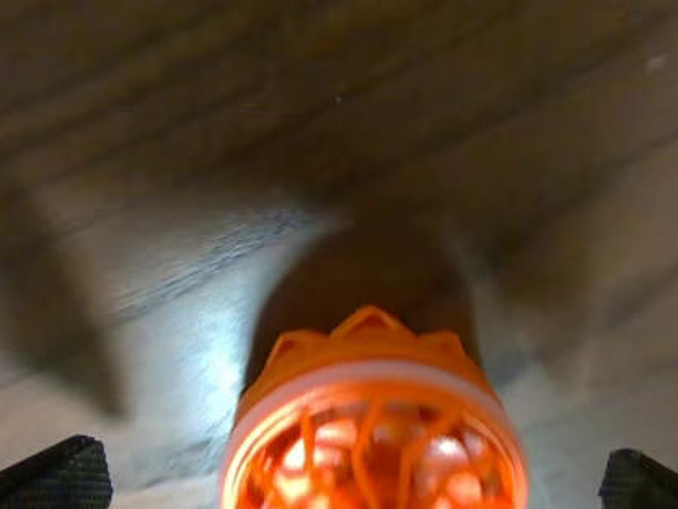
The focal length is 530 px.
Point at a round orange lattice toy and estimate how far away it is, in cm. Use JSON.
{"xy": [375, 478], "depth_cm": 8.0}
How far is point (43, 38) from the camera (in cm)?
7.5
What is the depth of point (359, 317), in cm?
9.4
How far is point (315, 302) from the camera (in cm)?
9.5
